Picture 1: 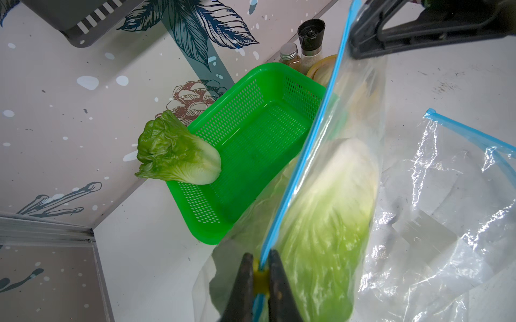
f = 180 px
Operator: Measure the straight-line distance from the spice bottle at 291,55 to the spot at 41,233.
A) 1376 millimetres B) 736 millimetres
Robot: B
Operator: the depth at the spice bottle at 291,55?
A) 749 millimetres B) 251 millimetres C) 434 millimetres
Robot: C
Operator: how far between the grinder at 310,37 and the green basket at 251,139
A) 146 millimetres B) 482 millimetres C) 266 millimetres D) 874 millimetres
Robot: C
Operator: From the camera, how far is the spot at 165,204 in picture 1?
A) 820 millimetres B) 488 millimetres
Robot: B
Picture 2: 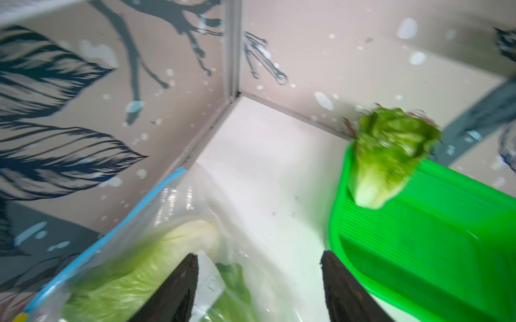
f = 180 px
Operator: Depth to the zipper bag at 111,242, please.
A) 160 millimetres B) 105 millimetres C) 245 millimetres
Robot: C
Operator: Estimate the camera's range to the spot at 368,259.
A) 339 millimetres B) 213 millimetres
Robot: A
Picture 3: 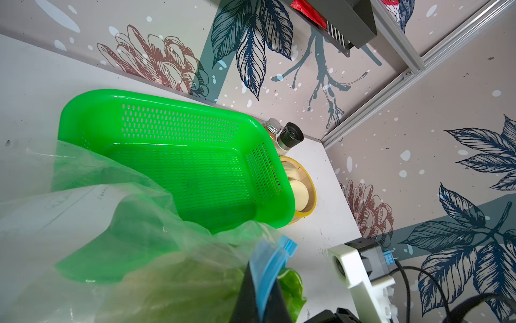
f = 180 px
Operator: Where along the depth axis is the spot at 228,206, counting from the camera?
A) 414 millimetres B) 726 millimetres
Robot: A
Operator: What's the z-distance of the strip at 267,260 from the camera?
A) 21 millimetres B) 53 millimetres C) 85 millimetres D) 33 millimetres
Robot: C
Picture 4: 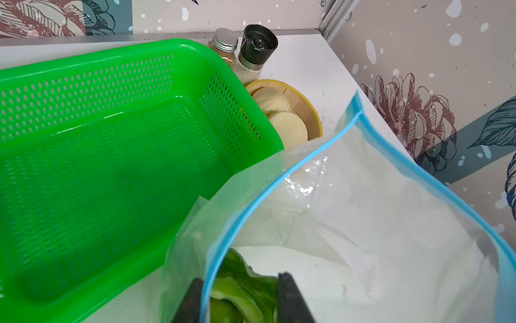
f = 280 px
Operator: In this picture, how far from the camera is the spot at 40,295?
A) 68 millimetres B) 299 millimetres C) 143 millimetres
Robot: B
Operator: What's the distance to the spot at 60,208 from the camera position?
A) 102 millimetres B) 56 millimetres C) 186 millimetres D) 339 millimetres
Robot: D
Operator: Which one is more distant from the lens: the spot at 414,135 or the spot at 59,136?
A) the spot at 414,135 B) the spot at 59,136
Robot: A
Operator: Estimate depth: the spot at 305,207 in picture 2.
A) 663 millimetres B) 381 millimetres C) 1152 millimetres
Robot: B
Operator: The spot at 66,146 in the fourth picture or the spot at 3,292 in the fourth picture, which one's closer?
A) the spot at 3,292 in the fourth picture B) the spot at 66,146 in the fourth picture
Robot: A
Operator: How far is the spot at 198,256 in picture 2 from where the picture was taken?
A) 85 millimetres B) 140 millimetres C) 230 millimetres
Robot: C
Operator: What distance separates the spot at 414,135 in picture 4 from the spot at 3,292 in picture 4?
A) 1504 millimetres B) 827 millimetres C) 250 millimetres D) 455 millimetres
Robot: B
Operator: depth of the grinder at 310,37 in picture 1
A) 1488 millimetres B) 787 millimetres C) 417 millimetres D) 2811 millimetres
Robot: C
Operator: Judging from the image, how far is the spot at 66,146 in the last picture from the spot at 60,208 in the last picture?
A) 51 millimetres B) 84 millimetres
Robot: B
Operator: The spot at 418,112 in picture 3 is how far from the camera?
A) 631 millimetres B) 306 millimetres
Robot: A
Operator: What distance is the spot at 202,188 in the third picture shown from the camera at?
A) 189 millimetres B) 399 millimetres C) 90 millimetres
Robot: B
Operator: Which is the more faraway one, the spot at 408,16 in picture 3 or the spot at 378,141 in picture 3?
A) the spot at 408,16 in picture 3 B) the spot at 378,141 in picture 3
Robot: B
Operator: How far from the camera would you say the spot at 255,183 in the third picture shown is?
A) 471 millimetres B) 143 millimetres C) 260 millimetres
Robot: A
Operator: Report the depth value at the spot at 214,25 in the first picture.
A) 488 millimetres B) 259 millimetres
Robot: A
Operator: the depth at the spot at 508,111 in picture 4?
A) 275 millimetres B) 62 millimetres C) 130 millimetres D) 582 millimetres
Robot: D
